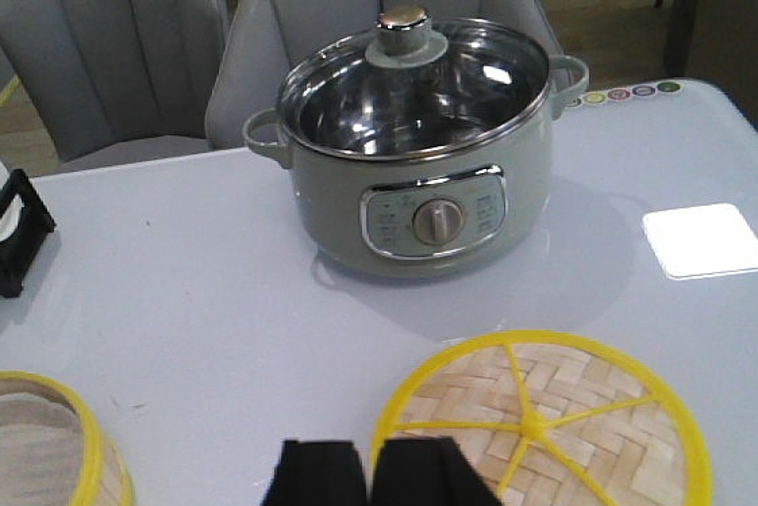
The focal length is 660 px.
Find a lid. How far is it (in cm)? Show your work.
Position in the image: (491, 80)
Endpoints: (284, 83), (546, 83)
Size in the image = 546 - 284 = 262 px
Physical size: about 23.3 cm
Depth = focal length * physical size / size in the image = 660 * 23.3 / 262 = 58.7 cm
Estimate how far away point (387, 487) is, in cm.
10.3
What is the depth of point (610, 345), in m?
0.533
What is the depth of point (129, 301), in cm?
65.7
